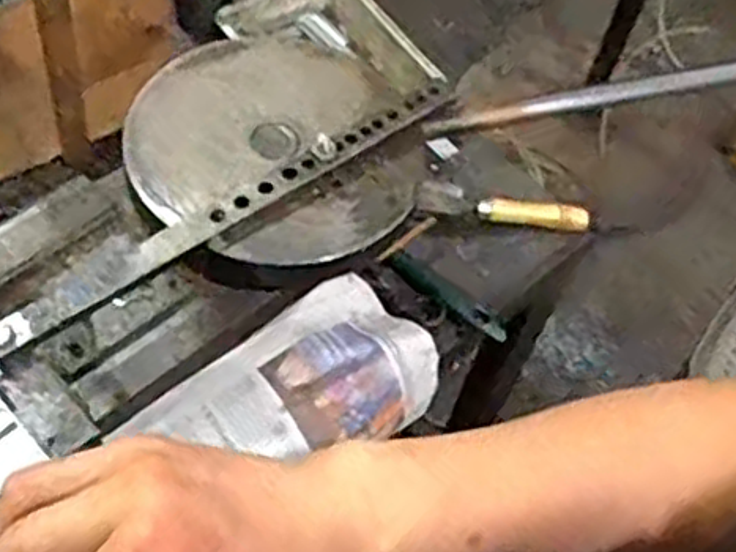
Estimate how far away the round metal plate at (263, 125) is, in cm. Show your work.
Edges: (122, 151), (424, 151)
Actual size across the line of sight ≈ 19.4 cm
Size in the image = 424 - 122 = 302 px
Focal length ≈ 960 px
Depth = focal length × actual size / size in the image = 960 × 19.4 / 302 = 61.7 cm
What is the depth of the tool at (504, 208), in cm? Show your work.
Edges: (417, 196), (592, 219)
Actual size across the line of sight ≈ 13.9 cm
Size in the image = √((592 - 417)² + (219 - 196)²) = 177 px
Depth = focal length × actual size / size in the image = 960 × 13.9 / 177 = 75.4 cm
